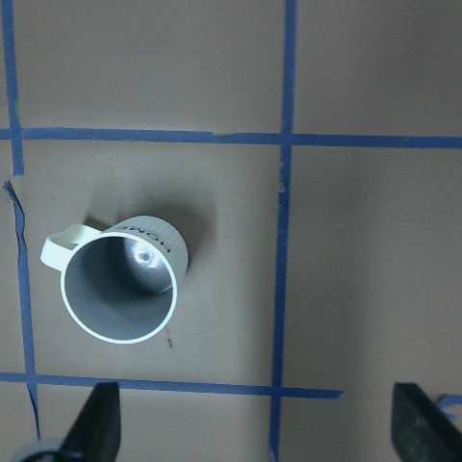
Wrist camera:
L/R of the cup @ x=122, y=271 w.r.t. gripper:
left
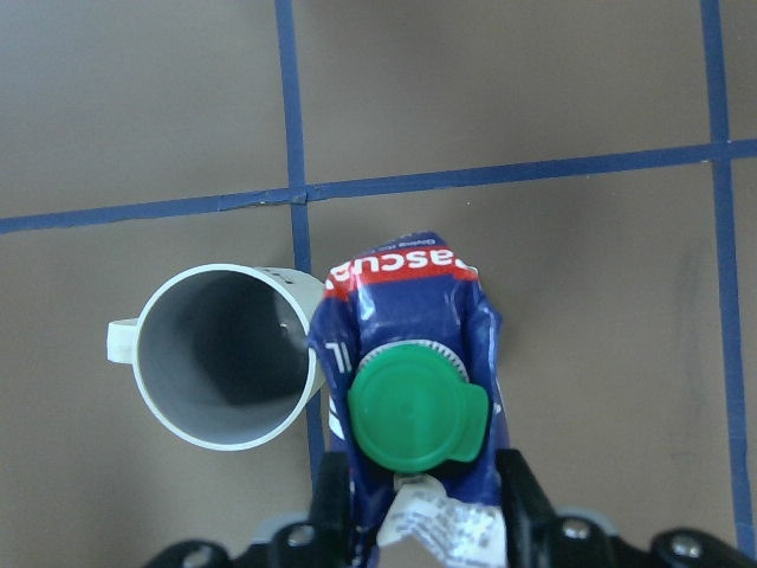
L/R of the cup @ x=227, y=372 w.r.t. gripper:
left
